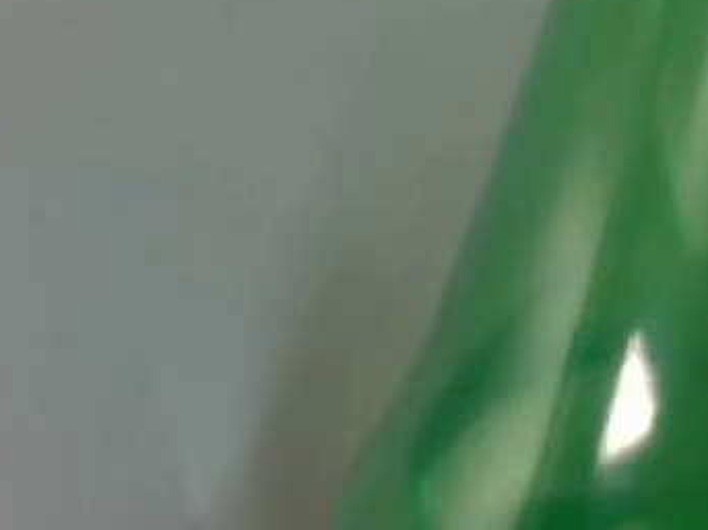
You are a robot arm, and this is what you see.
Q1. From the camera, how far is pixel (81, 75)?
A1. 107 mm

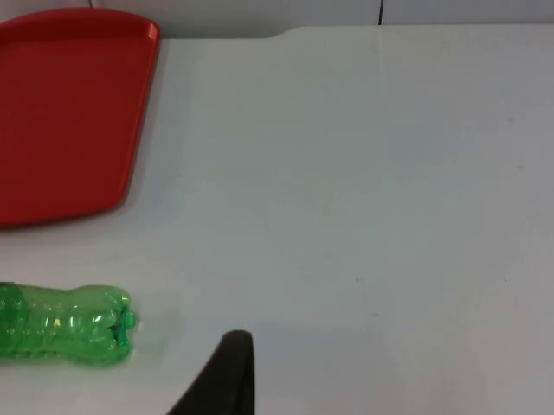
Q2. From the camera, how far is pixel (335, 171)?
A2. 546 mm

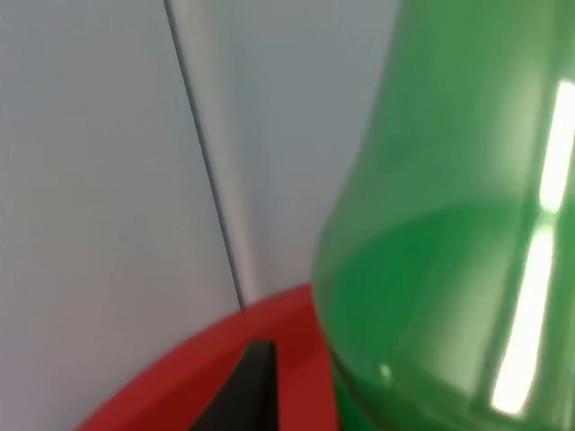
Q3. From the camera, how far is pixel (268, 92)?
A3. 245 mm

